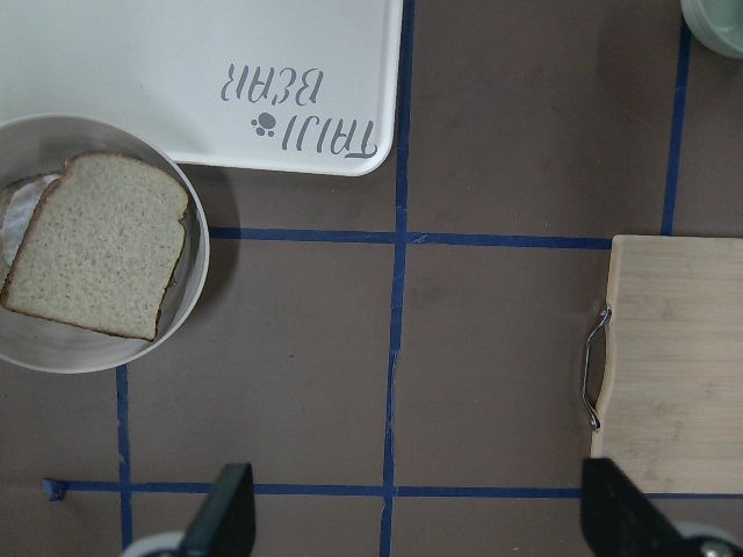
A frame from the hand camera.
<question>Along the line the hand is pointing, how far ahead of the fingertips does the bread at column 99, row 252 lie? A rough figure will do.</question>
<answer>0.27 m</answer>
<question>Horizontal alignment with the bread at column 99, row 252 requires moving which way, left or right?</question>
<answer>left</answer>
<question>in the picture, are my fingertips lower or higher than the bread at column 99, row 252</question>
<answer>lower</answer>
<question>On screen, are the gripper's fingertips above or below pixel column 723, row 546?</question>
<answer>above</answer>
